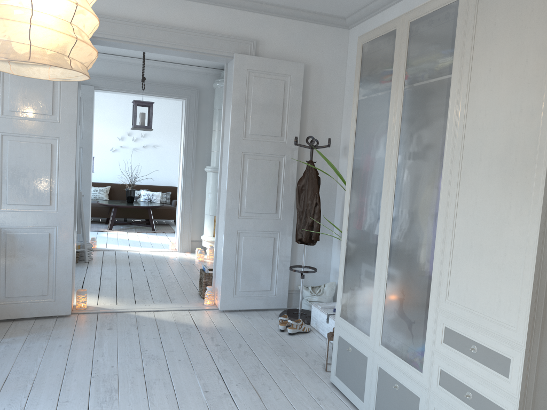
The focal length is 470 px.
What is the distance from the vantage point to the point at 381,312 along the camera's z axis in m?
2.52

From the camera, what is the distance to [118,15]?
12.9 ft

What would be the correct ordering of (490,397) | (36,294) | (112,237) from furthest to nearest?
(112,237), (36,294), (490,397)

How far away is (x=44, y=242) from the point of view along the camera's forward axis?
3.82 m

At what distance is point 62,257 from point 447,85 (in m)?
3.89

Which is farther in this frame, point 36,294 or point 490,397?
point 36,294

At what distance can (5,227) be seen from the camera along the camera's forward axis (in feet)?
12.1

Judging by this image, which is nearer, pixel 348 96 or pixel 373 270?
pixel 348 96

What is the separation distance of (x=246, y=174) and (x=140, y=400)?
7.34ft

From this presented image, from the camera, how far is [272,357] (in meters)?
3.40

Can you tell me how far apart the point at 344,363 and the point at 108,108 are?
9.21m

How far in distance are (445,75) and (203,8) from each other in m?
2.28

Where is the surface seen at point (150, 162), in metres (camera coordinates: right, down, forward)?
(-2.82, -1.18, 10.90)

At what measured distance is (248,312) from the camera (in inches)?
175

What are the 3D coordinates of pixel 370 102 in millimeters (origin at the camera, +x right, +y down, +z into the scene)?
(1136, -1299, 5517)

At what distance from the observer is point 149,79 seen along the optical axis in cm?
693

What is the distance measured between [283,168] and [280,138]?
283mm

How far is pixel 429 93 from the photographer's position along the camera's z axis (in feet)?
15.4

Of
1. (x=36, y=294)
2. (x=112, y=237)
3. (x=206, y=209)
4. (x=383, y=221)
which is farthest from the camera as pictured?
(x=112, y=237)

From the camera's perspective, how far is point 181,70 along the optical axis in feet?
23.1

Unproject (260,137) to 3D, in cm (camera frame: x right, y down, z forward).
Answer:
(-12, -70, 434)

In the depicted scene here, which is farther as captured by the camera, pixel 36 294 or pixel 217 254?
pixel 217 254

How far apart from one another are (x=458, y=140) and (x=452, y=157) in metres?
0.08
